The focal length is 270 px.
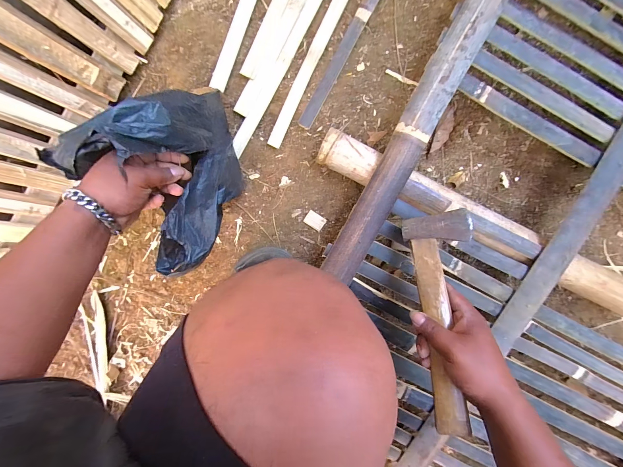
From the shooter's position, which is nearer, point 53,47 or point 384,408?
point 384,408

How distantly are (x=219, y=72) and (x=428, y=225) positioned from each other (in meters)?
0.420

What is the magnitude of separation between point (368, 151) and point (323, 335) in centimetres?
35.6

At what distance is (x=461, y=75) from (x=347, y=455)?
0.463 meters

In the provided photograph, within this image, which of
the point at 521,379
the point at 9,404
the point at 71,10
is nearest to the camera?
the point at 9,404

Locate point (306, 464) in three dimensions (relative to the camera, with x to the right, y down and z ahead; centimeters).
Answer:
(-0.2, 10.0, 11.9)

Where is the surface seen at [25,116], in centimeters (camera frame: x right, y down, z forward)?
(-38.9, -16.0, 37.3)

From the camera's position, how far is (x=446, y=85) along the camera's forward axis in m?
0.388

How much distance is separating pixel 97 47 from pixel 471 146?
1.989ft

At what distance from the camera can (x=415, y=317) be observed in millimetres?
347

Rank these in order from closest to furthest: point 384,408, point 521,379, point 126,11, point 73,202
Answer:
point 384,408 → point 73,202 → point 126,11 → point 521,379

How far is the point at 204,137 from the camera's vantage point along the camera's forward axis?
0.395 metres

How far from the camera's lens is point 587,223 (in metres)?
0.409

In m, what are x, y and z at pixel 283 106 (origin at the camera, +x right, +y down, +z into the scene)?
(-0.048, -0.219, 0.470)

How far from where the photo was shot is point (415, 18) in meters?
0.453

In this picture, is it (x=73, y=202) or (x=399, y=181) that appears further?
(x=399, y=181)

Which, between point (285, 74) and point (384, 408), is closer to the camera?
point (384, 408)

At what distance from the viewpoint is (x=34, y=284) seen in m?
0.250

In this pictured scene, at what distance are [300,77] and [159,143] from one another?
0.850 feet

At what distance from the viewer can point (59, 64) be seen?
0.371 metres

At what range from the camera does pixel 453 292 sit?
357 millimetres

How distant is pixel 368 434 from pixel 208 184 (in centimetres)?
36.5

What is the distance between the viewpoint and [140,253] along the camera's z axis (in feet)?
1.661
